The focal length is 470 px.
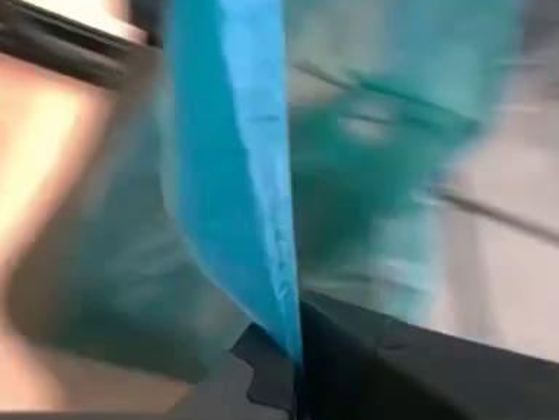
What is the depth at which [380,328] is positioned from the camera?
7.2 centimetres

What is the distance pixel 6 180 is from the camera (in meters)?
0.445

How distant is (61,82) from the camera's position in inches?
21.14

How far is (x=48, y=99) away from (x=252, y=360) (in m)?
0.536

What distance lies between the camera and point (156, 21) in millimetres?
450

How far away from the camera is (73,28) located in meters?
0.561

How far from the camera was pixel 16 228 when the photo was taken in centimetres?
42.5

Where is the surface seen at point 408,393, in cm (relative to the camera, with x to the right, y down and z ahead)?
(1.5, 2.1, 5.4)

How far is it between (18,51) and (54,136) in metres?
0.118

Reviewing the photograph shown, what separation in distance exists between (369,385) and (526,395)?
0.021 m

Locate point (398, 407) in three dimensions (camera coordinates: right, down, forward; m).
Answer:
(0.014, 0.024, 0.056)

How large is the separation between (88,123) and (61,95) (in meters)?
0.047

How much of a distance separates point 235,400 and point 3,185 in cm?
47.2

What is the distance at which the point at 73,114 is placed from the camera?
0.520 metres

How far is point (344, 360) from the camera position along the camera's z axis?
71mm

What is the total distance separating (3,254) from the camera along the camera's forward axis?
0.408 m

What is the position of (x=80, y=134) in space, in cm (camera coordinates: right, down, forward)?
(-22.1, -8.3, 51.0)
